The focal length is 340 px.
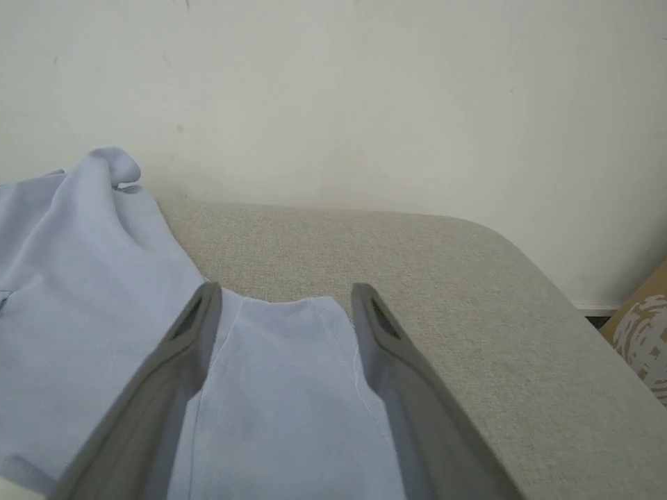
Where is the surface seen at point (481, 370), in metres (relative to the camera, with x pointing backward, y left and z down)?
(-0.253, -0.102, 0.084)

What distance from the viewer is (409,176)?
560mm

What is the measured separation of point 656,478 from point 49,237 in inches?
18.82

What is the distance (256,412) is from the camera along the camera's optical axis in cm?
18.9

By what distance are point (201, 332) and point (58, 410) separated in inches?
6.09

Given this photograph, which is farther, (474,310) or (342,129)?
(342,129)

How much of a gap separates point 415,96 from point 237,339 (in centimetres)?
41.3

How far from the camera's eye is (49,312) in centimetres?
21.0

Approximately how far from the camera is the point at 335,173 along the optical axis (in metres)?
0.54

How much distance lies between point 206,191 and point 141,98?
0.16 metres

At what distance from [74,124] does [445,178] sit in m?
0.56

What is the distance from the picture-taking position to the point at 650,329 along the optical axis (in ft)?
2.28

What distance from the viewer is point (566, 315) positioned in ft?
1.12

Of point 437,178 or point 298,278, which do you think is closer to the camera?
point 298,278

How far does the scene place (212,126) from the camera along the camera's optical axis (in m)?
0.47

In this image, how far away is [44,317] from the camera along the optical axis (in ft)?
0.67

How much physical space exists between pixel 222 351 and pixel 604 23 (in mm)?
595

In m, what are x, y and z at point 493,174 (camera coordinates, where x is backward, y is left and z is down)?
(-0.576, -0.250, -0.119)

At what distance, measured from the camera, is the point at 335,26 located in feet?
1.37

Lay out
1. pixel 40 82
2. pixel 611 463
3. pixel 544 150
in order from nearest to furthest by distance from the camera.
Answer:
pixel 611 463 < pixel 40 82 < pixel 544 150

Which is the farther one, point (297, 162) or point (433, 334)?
point (297, 162)

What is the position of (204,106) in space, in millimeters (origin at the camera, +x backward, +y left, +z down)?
(-450, 177, -197)

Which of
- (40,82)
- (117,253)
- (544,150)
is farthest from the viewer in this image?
(544,150)
